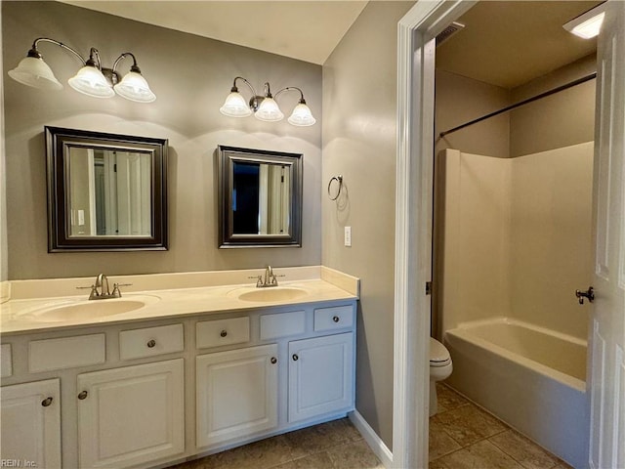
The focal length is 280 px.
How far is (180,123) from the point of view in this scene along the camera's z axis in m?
1.75

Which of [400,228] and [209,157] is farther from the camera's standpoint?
[209,157]

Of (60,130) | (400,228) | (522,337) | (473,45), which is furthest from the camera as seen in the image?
(522,337)

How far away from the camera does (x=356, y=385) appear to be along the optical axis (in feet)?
5.53

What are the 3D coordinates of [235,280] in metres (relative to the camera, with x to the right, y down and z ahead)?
(-0.52, 0.32, 1.89)

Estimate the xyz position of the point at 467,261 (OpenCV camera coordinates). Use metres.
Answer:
(1.30, 0.23, 2.32)

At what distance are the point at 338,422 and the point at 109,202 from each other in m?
1.91

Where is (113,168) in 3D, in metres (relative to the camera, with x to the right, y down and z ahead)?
(-1.17, -0.39, 1.62)

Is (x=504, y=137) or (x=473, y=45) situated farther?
(x=504, y=137)

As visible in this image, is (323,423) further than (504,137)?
No

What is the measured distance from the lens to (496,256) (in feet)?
8.11

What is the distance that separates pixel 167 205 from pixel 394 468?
73.6 inches

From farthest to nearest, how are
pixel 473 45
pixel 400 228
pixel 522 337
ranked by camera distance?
pixel 522 337, pixel 473 45, pixel 400 228

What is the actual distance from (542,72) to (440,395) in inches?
105

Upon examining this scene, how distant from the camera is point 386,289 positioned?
4.59 feet

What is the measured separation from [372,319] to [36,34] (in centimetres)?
238

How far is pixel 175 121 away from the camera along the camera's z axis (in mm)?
1742

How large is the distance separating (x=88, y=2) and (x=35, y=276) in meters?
1.52

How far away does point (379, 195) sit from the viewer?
4.70ft

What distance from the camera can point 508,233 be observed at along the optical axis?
2.50m

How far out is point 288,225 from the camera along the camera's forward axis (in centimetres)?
202

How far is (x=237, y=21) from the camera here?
65.5 inches

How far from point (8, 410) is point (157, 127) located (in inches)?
59.5
